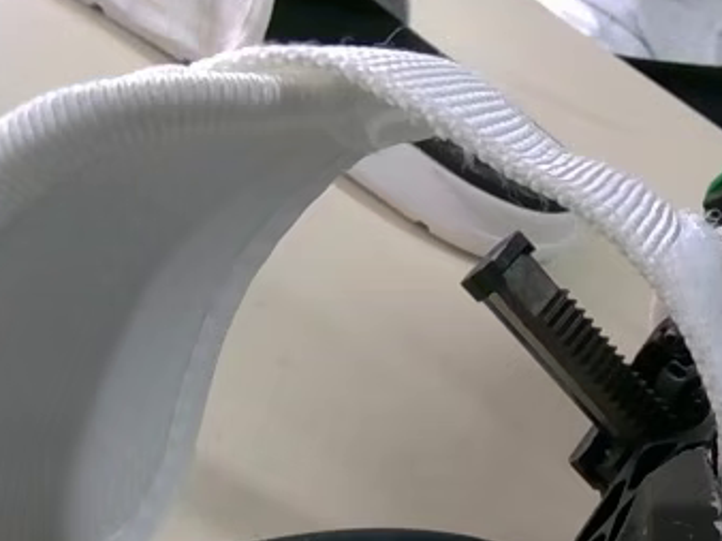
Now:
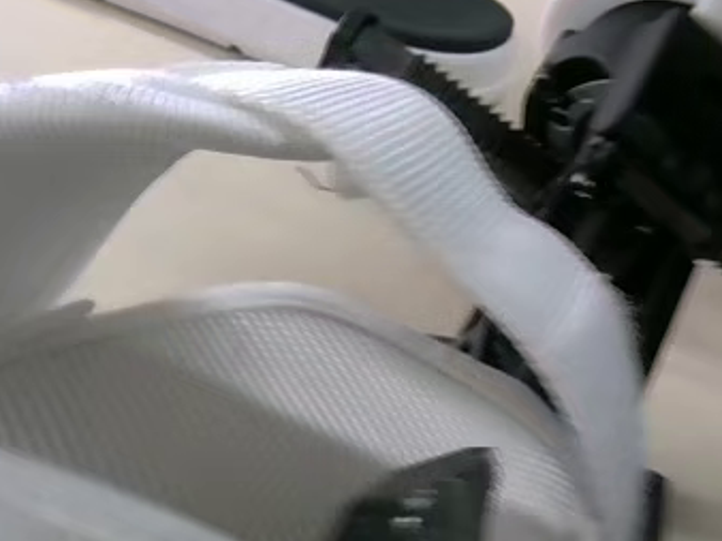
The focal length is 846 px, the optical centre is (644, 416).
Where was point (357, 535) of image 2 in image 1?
on the gripper
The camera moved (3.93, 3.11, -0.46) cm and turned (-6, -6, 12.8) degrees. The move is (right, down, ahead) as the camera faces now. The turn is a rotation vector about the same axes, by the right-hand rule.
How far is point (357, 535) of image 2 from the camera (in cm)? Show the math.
In image 1: it moves with the camera, so can't triangulate
Depth ≈ 7.9 cm
